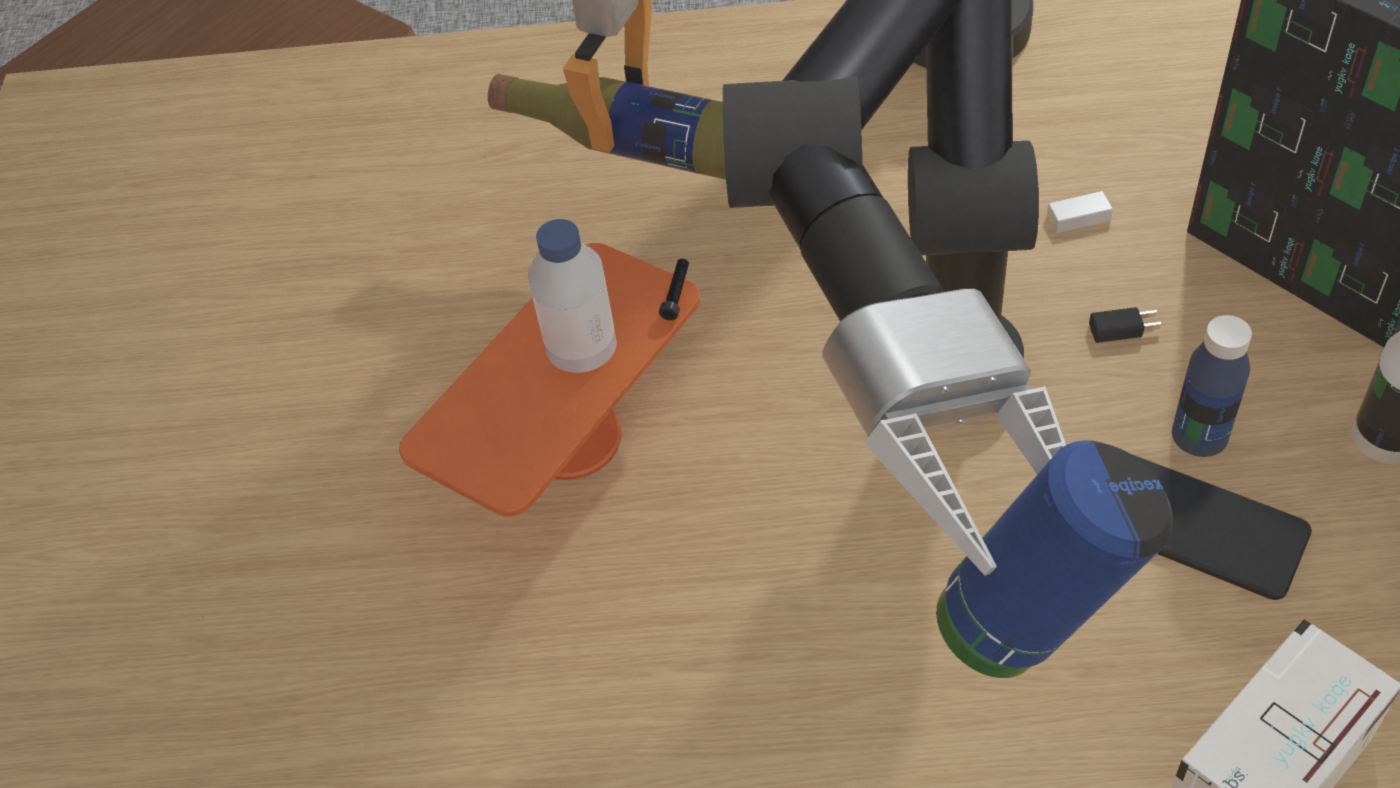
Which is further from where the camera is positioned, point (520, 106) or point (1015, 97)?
point (1015, 97)

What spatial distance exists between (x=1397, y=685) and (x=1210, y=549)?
179 mm

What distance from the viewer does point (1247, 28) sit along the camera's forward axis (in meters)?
1.140

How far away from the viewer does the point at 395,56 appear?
1.549m

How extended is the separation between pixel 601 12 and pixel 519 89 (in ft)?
0.494

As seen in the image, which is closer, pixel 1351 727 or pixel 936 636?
pixel 1351 727

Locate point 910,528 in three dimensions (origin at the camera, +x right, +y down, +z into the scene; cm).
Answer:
(15.6, 10.0, 115.4)

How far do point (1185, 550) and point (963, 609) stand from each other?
1.136ft

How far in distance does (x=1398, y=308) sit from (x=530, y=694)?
0.715 m

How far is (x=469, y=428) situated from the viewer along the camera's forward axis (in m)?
1.131

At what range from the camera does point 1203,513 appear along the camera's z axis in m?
1.133

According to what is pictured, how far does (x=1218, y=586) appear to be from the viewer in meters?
1.104

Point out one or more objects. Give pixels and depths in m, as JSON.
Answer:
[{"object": "bottle", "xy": [571, 299], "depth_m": 1.094}, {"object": "block", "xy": [1079, 212], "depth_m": 1.320}]

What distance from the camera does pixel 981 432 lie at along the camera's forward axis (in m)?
1.204

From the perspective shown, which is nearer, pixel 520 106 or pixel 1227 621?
pixel 1227 621

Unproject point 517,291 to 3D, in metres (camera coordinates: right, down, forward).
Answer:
(-0.157, -0.088, 1.336)

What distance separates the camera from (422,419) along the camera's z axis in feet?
3.740

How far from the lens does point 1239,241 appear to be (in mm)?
1275
